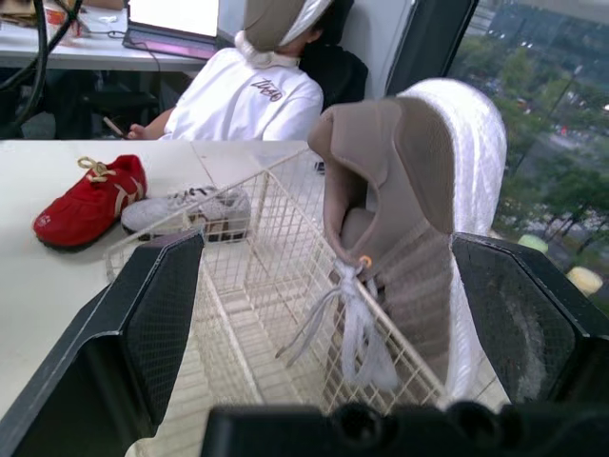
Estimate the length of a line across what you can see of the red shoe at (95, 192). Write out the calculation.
Physical size ≈ 16.1 cm
Edges: (42, 242), (135, 156)
Size in pixels = √((135 − 42)² + (242 − 156)²) = 127 px
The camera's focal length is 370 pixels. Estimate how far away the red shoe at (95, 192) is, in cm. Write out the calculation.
Depth = focal length × physical size / size in pixels = 370 × 16.1 / 127 = 46.9 cm
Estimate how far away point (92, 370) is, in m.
0.06
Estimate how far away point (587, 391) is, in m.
0.06
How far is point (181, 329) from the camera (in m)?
0.08
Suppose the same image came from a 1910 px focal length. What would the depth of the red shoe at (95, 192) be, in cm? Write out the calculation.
Depth = focal length × physical size / size in pixels = 1910 × 16.1 / 127 = 242.1 cm
